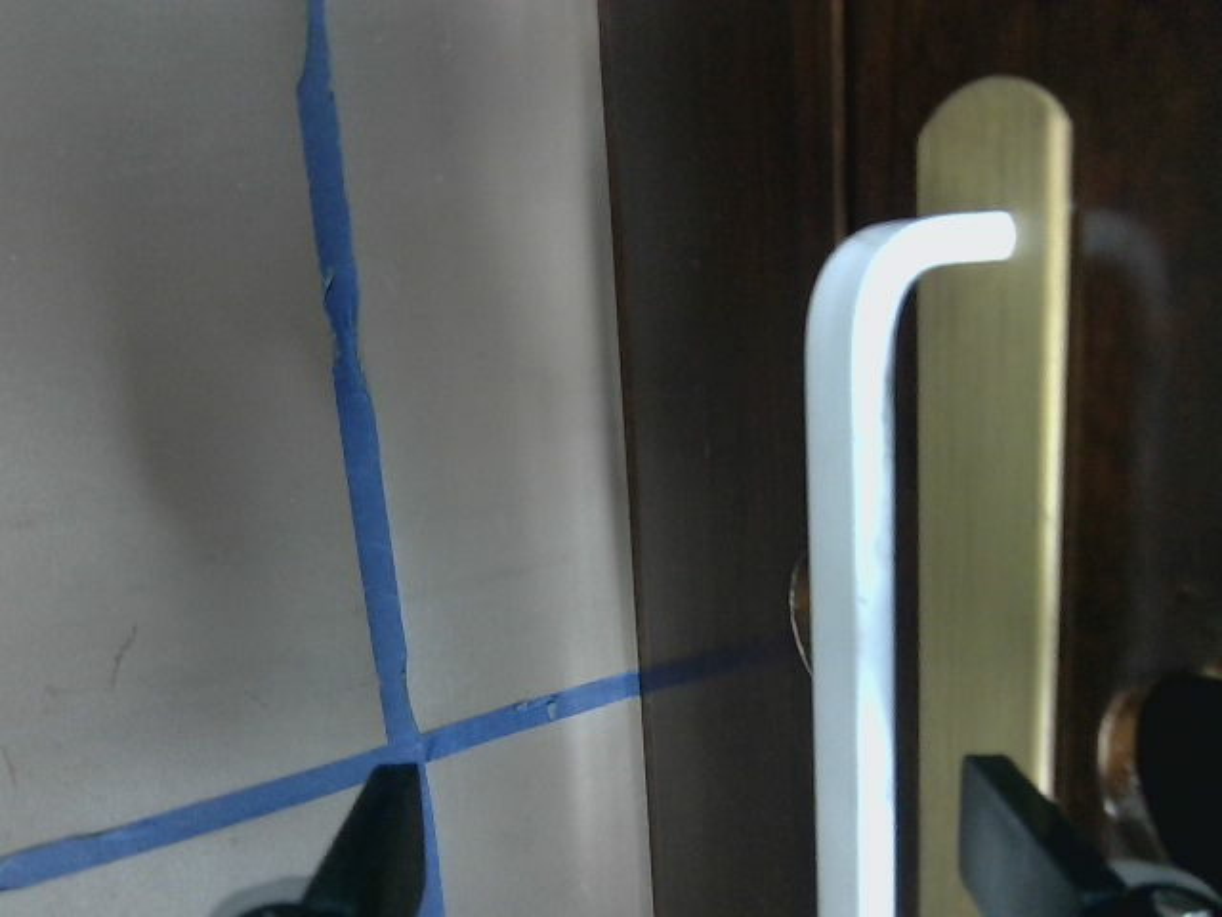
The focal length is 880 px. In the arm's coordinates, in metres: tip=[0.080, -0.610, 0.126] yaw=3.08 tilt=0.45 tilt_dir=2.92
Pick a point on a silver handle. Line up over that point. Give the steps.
Silver handle: pixel (854, 574)
Spot straight below the gripper: (476, 582)
Error right in the picture ≈ 0.018 m
Error up in the picture ≈ 0.042 m
Picture right, in the arm's axes = (cos(yaw), sin(yaw)) = (cos(3.08), sin(3.08)) = (-0.998, 0.062)
Picture up, in the arm's axes = (-sin(yaw), cos(yaw)) = (-0.062, -0.998)
Move = error right · picture right + error up · picture up = 0.018 · (-0.998, 0.062) + 0.042 · (-0.062, -0.998) = (-0.021, -0.041) m
Goal = tip + move = (0.080, -0.610) + (-0.021, -0.041) = (0.059, -0.651) m
Distance to move = √((-0.021)² + (-0.041)²) = 0.046 m
Lined up to begin with (within 0.02 m)? 0.046 ≥ 0.02, so no
